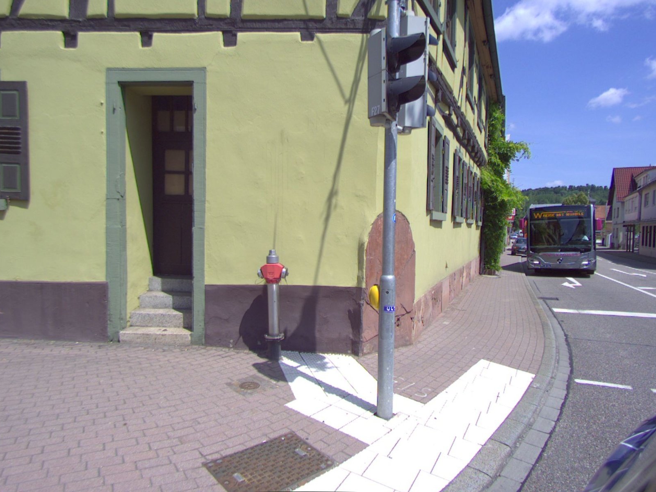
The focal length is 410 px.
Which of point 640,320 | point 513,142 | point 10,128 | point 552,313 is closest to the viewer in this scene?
point 10,128

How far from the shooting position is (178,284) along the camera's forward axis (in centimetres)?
568

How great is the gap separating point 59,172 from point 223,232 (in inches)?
84.4

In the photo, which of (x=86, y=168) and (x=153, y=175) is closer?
(x=86, y=168)

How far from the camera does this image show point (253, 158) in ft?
15.9

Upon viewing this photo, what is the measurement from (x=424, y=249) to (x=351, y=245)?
1713 mm

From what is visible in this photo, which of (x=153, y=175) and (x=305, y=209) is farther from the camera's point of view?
(x=153, y=175)

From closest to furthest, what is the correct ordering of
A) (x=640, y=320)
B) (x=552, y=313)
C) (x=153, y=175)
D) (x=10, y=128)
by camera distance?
(x=10, y=128) < (x=153, y=175) < (x=640, y=320) < (x=552, y=313)

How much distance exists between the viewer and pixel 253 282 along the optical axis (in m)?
4.92

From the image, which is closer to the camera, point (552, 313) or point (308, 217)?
point (308, 217)

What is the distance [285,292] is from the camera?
4.91 m

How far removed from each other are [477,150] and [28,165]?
1324 cm

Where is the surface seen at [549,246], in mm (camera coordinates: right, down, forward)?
(9427, 20, 17921)

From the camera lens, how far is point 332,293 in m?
4.92

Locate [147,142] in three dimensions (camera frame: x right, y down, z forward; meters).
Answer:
(-2.56, -1.41, 5.63)

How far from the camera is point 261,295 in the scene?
4.90 m

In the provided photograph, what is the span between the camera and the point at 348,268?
194 inches

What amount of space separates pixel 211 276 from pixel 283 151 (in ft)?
5.60

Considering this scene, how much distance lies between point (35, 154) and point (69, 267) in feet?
4.58

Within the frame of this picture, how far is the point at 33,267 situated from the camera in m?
4.89

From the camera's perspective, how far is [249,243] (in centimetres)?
492

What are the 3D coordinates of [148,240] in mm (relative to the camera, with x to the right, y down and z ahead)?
(-2574, -76, 5704)

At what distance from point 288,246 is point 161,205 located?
2.32m
